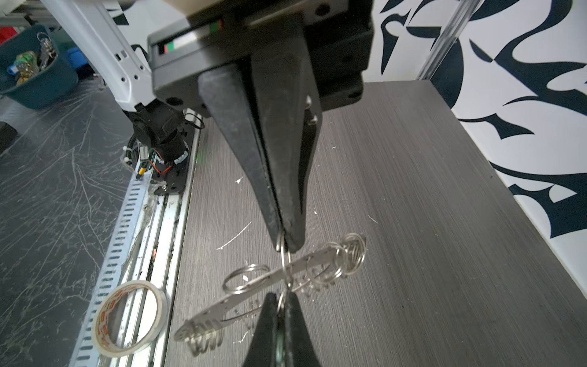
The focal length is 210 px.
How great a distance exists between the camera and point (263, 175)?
3.45 inches

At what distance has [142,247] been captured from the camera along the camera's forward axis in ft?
1.23

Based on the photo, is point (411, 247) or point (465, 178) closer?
point (411, 247)

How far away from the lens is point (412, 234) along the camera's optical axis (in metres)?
0.40

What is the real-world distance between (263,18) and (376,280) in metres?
0.40

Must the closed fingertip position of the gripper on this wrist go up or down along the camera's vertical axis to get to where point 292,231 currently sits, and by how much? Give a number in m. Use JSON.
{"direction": "up", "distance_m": 0.031}

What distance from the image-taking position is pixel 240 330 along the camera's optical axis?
1.041 ft

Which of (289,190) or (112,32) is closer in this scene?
(289,190)

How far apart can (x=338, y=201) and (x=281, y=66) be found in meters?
0.39

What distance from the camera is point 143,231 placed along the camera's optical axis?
15.30 inches

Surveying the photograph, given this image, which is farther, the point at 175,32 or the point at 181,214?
the point at 181,214

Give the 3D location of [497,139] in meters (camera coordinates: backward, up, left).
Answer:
(-0.512, 0.108, -0.544)

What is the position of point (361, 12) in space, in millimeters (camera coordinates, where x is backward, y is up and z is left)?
(-83, 66, -33)

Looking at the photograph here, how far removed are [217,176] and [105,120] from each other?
345mm

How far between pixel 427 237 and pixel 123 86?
1.909ft

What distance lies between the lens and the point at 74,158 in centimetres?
46.9

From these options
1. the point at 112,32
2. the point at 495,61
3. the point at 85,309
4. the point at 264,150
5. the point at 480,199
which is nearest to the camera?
the point at 264,150

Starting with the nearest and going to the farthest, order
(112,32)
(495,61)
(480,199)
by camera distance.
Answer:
(112,32)
(480,199)
(495,61)

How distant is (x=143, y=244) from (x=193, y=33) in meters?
0.40

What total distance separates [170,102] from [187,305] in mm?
333

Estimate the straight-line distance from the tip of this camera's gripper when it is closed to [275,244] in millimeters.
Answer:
25

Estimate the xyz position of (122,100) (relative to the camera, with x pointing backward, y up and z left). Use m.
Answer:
(-0.322, 0.125, 0.247)

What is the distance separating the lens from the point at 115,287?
34.1 centimetres

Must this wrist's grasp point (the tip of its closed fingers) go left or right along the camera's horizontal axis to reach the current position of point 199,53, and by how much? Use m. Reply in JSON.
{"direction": "left", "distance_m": 0.032}

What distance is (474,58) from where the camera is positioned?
558 mm

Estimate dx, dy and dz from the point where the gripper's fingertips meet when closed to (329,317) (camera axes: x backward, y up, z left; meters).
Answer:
(-0.234, -0.148, -0.081)

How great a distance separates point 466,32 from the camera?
578mm
